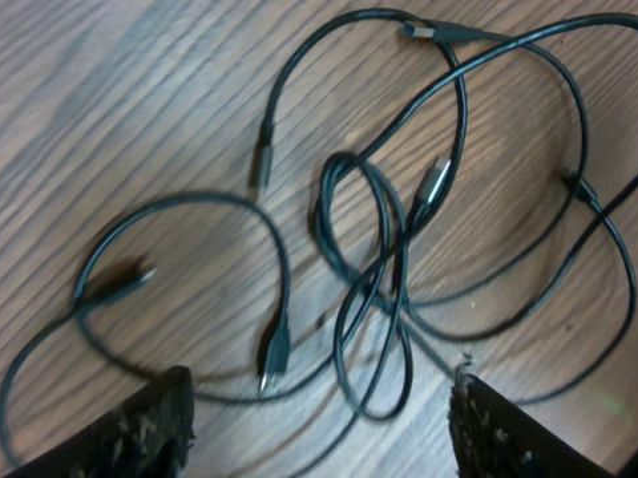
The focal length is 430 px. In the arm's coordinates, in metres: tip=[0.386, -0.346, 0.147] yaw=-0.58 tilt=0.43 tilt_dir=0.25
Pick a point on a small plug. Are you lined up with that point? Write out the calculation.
Small plug: at (275, 347)
Where the gripper would land: (245, 261)
Gap right in the image ≈ 0.016 m
Gap up in the image ≈ -0.052 m
Image right, in the arm's axes = (cos(yaw), sin(yaw)) = (cos(-0.58), sin(-0.58)) = (0.836, -0.548)
Image up, in the arm's axes = (-sin(yaw), cos(yaw)) = (0.548, 0.836)
Move = gap right · image right + gap up · image up = 0.016 · (0.836, -0.548) + (-0.052) · (0.548, 0.836) = (-0.015, -0.052) m
Target = tip + move = (0.386, -0.346) + (-0.015, -0.052) = (0.371, -0.398) m
Distance to move = √((-0.015)² + (-0.052)²) = 0.054 m
Lined up (within 0.02 m)? 0.054 ≥ 0.02, so no
